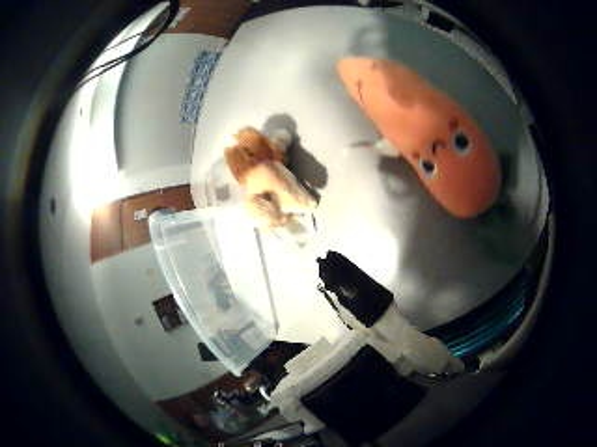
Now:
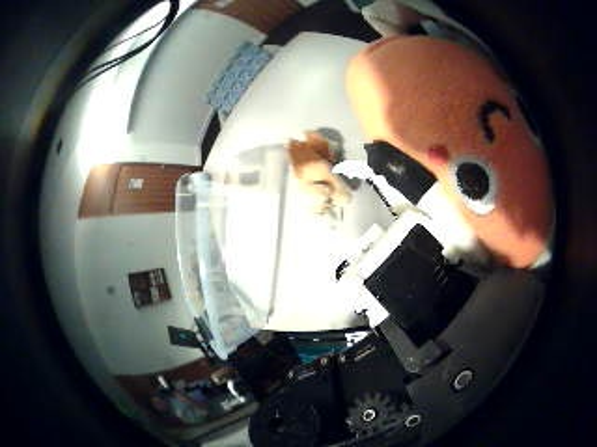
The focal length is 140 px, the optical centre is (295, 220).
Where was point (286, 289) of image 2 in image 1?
[283, 303]
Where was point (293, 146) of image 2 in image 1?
[227, 154]
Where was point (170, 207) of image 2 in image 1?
hidden
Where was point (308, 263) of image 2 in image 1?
[294, 278]
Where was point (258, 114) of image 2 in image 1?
[215, 122]
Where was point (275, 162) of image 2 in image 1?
hidden
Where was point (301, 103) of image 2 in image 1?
[246, 96]
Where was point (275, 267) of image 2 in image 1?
[267, 282]
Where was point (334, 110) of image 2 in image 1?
[279, 91]
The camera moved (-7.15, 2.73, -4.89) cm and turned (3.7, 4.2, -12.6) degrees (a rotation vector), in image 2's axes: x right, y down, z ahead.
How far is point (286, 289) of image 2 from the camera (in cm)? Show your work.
Same point in image 1: (283, 303)
Lens distortion: too large to triangulate
Estimated depth ≈ 33.0 cm
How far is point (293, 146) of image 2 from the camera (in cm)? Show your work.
Same point in image 1: (227, 154)
Lens distortion: too large to triangulate
Estimated depth ≈ 19.7 cm
